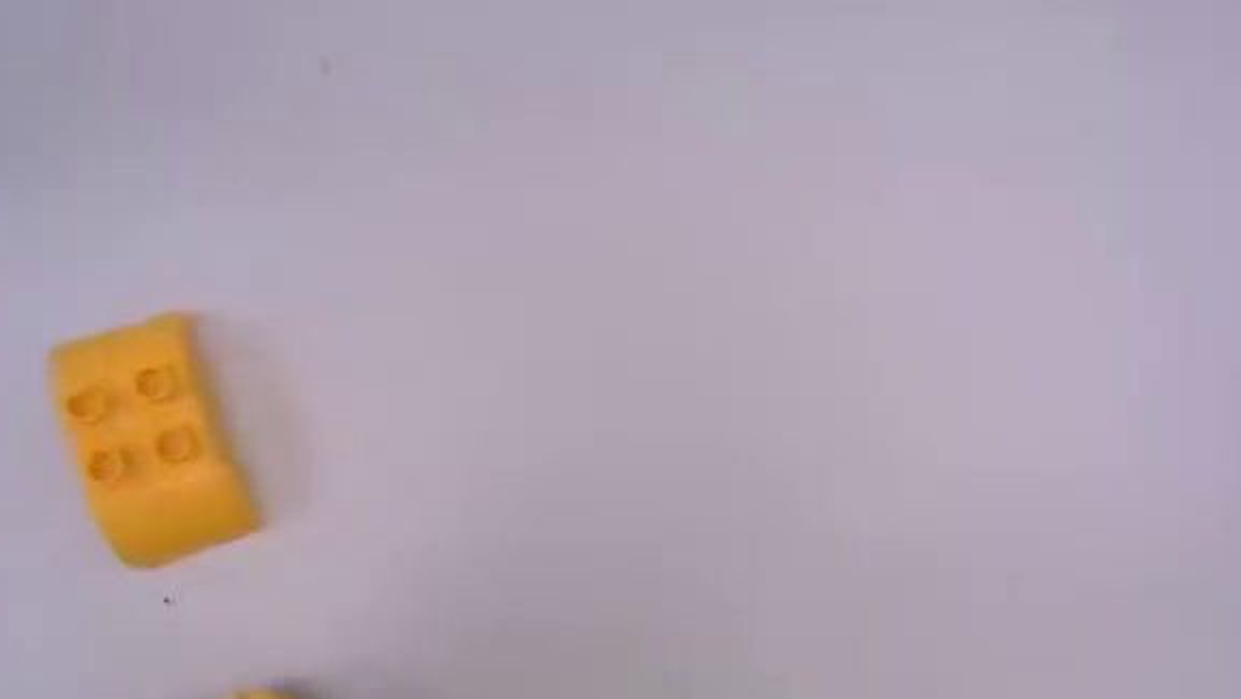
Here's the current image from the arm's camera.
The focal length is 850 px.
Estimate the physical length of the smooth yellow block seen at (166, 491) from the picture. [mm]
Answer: 56
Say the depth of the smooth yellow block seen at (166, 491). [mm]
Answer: 198
